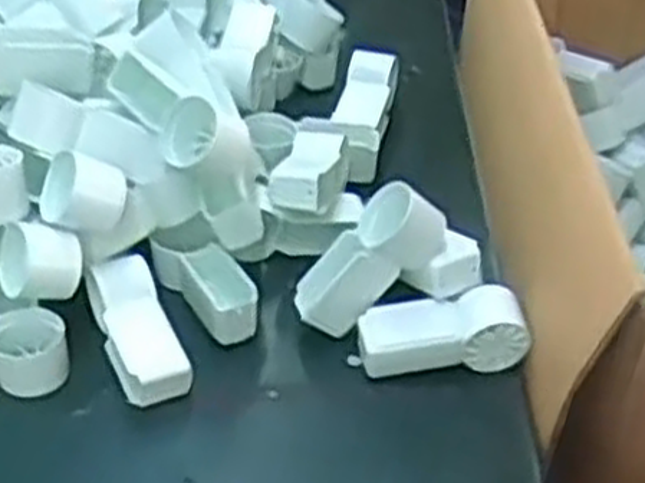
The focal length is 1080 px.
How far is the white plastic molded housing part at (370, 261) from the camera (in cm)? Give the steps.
Endpoints: (426, 200), (315, 329)
Real size ≈ 9.5 cm
Size in pixels = sqrt((426 - 315)^2 + (329 - 200)^2) = 170 px
Depth = focal length * real size / size in pixels = 1080 * 9.5 / 170 = 60.4 cm
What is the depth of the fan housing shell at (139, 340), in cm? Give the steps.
Endpoints: (106, 261), (167, 402)
Real size ≈ 8.3 cm
Size in pixels = sqrt((167 - 106)^2 + (402 - 261)^2) = 154 px
Depth = focal length * real size / size in pixels = 1080 * 8.3 / 154 = 58.2 cm
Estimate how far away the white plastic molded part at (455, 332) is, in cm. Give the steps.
Endpoints: (359, 355), (525, 320)
Real size ≈ 9.5 cm
Size in pixels = sqrt((525 - 359)^2 + (355 - 320)^2) = 170 px
Depth = focal length * real size / size in pixels = 1080 * 9.5 / 170 = 60.4 cm
